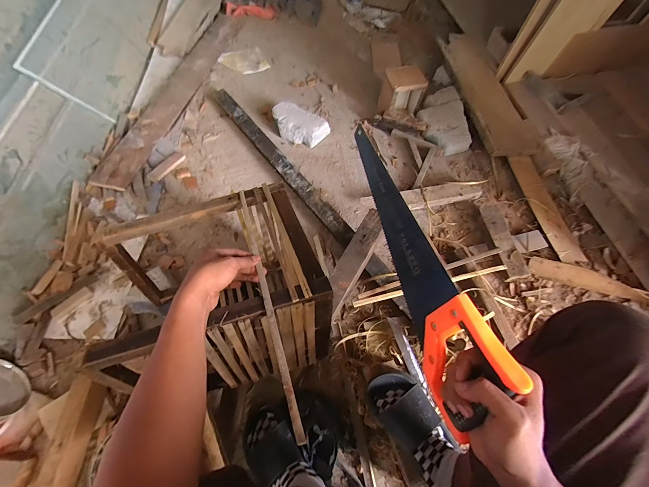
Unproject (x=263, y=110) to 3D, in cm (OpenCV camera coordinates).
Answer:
(-24.8, -54.1, 115.0)

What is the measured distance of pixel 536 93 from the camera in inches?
43.07

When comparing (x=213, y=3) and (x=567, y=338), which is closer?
(x=567, y=338)

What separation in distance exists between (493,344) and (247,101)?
123.4 cm

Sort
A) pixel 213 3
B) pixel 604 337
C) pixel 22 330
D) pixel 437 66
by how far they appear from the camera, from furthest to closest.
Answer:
1. pixel 213 3
2. pixel 437 66
3. pixel 22 330
4. pixel 604 337

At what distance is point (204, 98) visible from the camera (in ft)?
3.785

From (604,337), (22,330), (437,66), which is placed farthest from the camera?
(437,66)

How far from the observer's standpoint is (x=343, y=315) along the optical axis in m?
0.793

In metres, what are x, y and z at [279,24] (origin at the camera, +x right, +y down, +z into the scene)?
(-0.222, -1.080, 1.390)

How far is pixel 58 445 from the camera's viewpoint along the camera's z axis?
58.4 cm

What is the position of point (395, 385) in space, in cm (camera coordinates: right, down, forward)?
(15.7, 31.5, 62.7)

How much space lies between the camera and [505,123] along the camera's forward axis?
1087mm

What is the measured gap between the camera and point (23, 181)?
83.0cm

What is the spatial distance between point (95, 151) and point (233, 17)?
936 millimetres

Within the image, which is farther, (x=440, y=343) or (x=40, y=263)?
(x=40, y=263)

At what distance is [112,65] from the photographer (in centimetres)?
110.4

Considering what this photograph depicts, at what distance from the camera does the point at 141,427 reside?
263 mm

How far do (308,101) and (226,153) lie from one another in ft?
1.333

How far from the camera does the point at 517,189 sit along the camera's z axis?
100.2cm

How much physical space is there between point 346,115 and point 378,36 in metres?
0.571

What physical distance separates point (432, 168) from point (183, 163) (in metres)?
0.910

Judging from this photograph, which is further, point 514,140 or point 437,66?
point 437,66

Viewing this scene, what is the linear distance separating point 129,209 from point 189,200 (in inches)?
7.44
